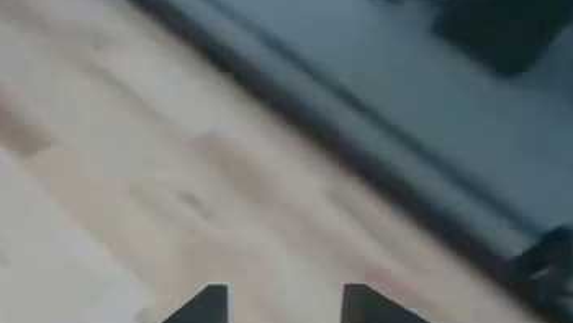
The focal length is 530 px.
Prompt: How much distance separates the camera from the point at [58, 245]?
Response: ~344 mm.

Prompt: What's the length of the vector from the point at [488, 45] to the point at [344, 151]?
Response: ~2531 mm.

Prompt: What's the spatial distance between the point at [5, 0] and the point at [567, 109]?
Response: ~2789 mm.

